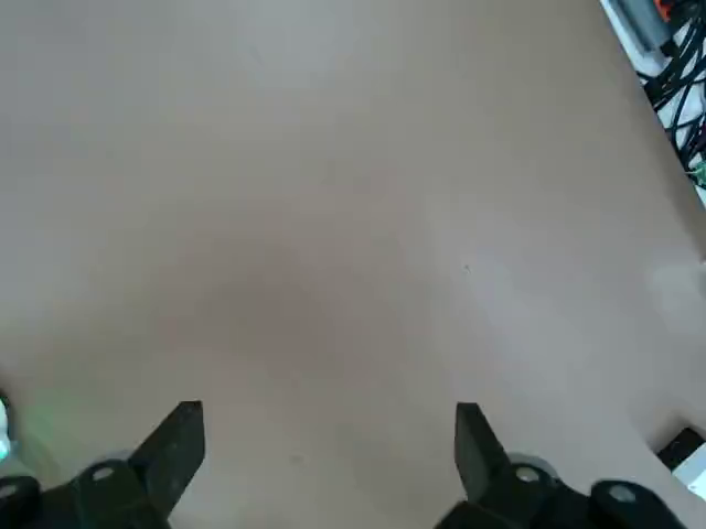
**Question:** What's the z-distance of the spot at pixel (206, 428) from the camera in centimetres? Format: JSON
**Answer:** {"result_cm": 64.6}

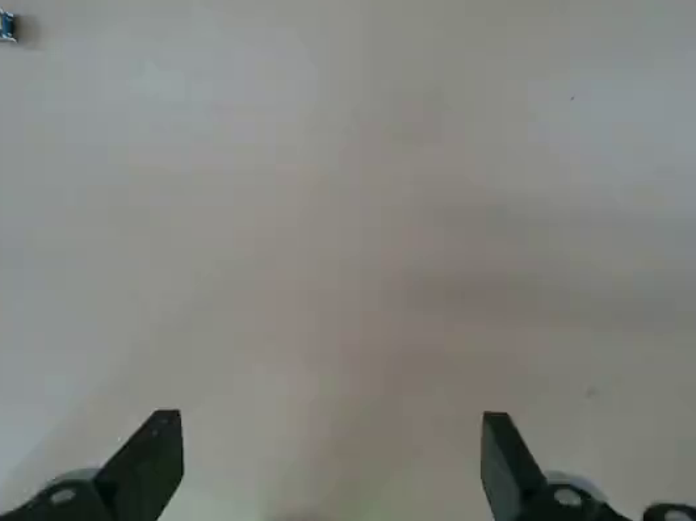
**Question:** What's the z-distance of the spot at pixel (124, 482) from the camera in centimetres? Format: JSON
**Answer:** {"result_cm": 11.0}

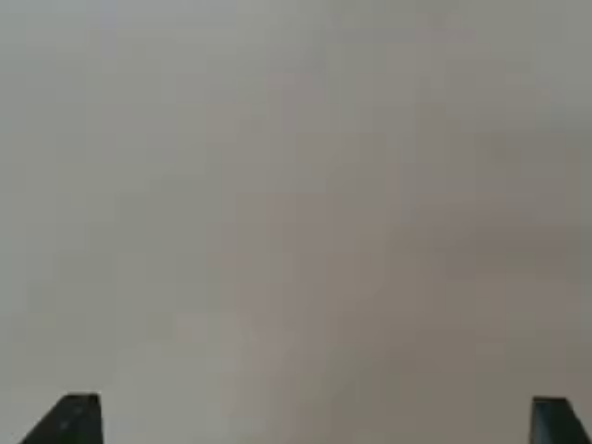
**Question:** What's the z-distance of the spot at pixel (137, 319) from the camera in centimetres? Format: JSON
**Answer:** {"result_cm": 71.6}

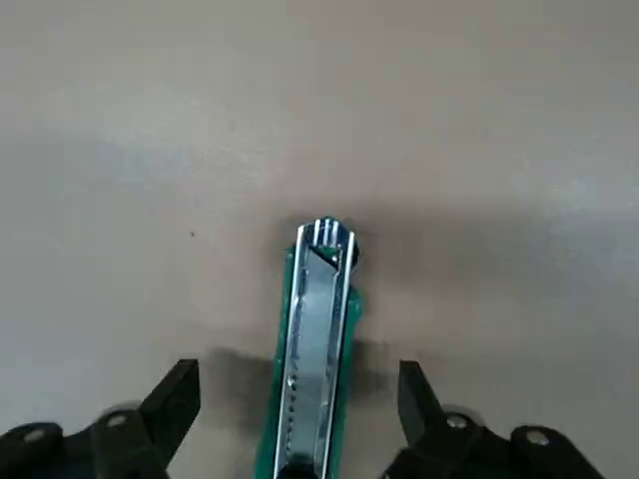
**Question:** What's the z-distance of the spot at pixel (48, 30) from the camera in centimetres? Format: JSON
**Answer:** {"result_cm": 15.2}

